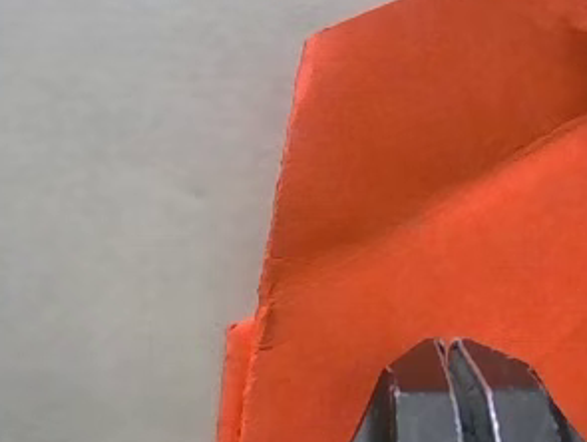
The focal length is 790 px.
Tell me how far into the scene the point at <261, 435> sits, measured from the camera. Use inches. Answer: I'd estimate 3.5 in.
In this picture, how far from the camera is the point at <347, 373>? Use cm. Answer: It's 9.6 cm away.
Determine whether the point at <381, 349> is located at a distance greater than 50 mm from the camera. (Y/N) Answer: Y.
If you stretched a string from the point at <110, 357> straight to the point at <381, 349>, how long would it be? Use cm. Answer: 3.3 cm
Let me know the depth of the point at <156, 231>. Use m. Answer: About 0.110 m.
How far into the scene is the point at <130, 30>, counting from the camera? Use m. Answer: Approximately 0.134 m.
